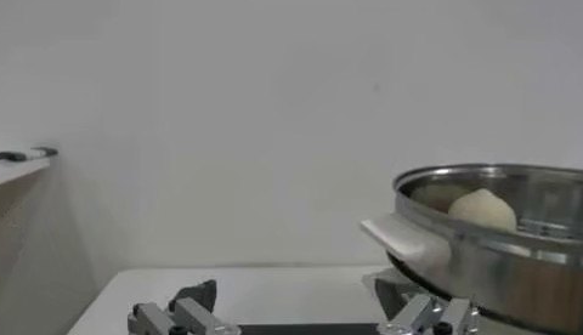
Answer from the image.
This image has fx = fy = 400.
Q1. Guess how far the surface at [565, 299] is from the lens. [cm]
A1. 27.2 cm

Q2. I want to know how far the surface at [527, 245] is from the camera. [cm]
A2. 28.0 cm

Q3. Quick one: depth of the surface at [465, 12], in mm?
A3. 651 mm

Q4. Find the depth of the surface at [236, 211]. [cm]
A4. 70.4 cm

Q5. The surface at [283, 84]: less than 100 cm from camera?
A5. yes

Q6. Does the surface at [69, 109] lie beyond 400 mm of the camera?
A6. yes

